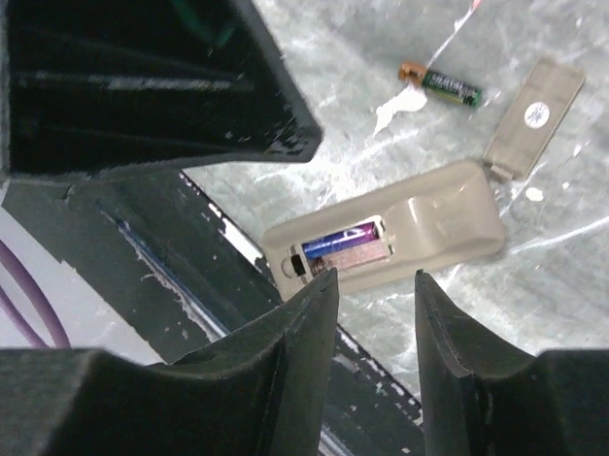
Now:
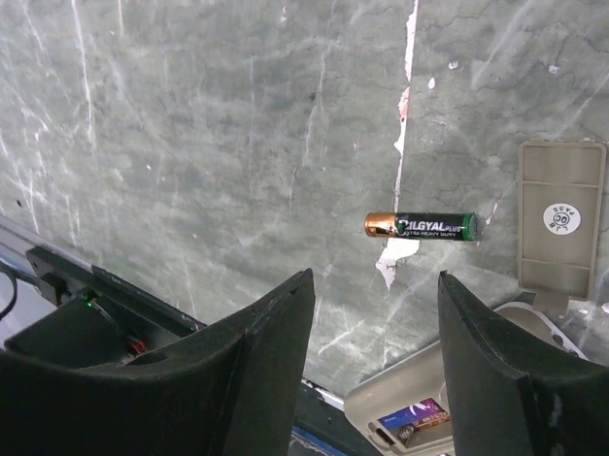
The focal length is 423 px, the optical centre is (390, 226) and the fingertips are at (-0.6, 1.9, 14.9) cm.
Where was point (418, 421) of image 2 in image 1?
[345, 251]
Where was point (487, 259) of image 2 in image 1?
[469, 131]
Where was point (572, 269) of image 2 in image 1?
[523, 155]
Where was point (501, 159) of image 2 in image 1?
[519, 63]
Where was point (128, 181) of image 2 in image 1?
out of view
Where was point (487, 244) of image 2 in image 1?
[475, 120]
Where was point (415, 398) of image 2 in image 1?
[353, 224]
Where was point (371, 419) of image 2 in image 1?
[296, 242]
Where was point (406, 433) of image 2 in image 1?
[319, 267]
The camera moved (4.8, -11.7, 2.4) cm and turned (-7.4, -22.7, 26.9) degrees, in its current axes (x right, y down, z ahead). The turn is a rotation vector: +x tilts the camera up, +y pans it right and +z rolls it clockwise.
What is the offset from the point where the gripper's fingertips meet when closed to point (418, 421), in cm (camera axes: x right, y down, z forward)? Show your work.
Match in image 1: (345, 251)
Lens distortion: small
With the camera's turn undone = (345, 251) rotated by (7.4, 22.7, -26.9) degrees = (514, 176)
Disparity in y = 176 − 421 = -245 px
Pixels from centre = 176 − 226 = -50 px
Depth = (focal length × move down − pixels from centre × move ahead) / disparity = (423 × (-11.7) − (-50) × 2.4) / (-245) = (-4949.1 − (-120)) / (-245) = -4829.1 / (-245) = 19.7 cm
Right of the camera = (x − centre x) × depth / focal length = (418 − 390) × 19.7 / 423 = 1.3 cm
Down from the camera = (y − centre y) × depth / focal length = (421 − 226) × 19.7 / 423 = 9.1 cm
Offset = (right, down, depth) − fingertips = (1.3, 9.1, 19.7) − (-0.6, 1.9, 14.9) = (1.9, 7.2, 4.8) cm
Between the fingers? no
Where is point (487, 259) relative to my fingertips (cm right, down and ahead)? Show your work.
Match in image 1: (469, 131)
Lens distortion: small
With the camera's turn undone = (469, 131) rotated by (7.4, 22.7, -26.9) degrees = (588, -21)
Disparity in y = -21 − 259 = -280 px
Pixels from centre = -21 − 226 = -247 px
Depth = (focal length × move down − pixels from centre × move ahead) / disparity = (423 × (-11.7) − (-247) × 2.4) / (-280) = (-4949.1 − (-592.8)) / (-280) = -4356.3 / (-280) = 15.6 cm
Right of the camera = (x − centre x) × depth / focal length = (487 − 390) × 15.6 / 423 = 3.6 cm
Down from the camera = (y − centre y) × depth / focal length = (259 − 226) × 15.6 / 423 = 1.2 cm
Offset = (right, down, depth) − fingertips = (3.6, 1.2, 15.6) − (-0.6, 1.9, 14.9) = (4.2, -0.7, 0.7) cm
Between the fingers? maybe
